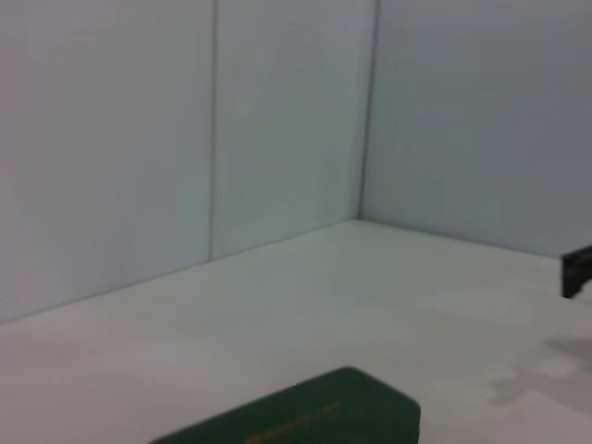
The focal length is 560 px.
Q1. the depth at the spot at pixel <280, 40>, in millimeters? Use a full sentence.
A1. Seen from the camera, the spot at pixel <280, 40> lies at a depth of 713 mm.

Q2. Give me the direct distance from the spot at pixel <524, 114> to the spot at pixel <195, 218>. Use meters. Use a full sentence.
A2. The direct distance between the spot at pixel <524, 114> and the spot at pixel <195, 218> works out to 0.514 m.

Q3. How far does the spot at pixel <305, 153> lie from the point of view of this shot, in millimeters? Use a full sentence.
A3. The z-distance from the camera to the spot at pixel <305, 153> is 810 mm.

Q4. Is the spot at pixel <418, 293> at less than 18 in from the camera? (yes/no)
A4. No

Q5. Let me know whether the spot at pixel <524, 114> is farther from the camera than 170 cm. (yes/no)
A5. No

